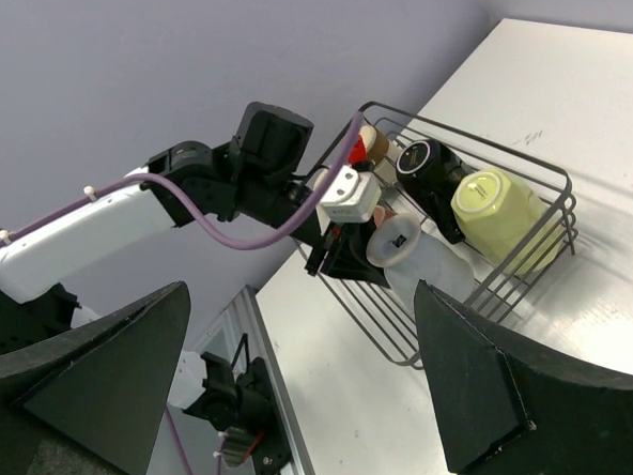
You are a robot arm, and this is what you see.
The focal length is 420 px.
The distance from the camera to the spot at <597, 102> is 53.1 centimeters.
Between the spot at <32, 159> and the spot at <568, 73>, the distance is 80.6 centimeters.
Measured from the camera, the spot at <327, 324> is 68.5 centimeters away.
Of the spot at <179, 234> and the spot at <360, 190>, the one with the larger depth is the spot at <179, 234>.
